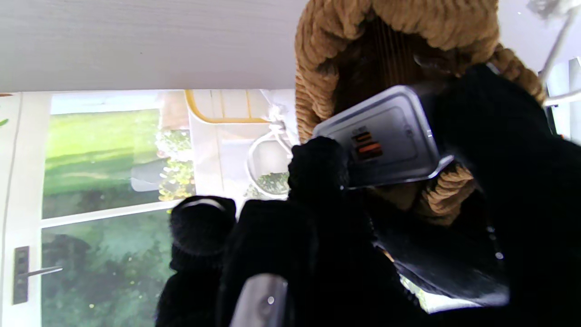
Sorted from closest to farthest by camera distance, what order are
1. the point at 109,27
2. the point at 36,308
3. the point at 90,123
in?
the point at 109,27, the point at 36,308, the point at 90,123

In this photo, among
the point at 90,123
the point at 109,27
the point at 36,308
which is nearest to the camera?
the point at 109,27

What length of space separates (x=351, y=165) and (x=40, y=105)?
0.534 meters

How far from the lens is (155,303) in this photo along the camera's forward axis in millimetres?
389

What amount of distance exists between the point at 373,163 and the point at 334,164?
0.018 m

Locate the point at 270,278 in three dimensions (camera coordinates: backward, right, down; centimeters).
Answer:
(-5.6, -0.6, 2.6)

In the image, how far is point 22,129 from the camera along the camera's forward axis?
37.8 cm

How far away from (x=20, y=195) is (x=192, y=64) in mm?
317

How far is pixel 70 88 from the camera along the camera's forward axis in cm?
38.7

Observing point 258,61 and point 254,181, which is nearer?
point 258,61

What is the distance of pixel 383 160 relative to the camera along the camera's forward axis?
93 millimetres

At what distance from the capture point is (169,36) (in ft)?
1.001

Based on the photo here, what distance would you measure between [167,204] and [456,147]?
0.447 metres

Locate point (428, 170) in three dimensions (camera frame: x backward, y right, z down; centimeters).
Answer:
(-8.2, 4.4, 0.3)

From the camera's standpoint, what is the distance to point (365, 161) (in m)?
0.098

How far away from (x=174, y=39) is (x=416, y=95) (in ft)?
1.081

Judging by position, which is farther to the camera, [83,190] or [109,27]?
[83,190]

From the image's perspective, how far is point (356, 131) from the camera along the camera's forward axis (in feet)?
0.327

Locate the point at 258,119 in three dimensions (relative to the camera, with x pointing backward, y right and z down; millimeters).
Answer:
(-518, -78, -87)

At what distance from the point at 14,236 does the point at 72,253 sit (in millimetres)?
77

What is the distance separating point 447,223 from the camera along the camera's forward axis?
12.9cm

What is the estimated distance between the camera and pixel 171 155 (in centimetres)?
44.1

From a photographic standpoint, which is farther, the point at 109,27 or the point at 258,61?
the point at 258,61
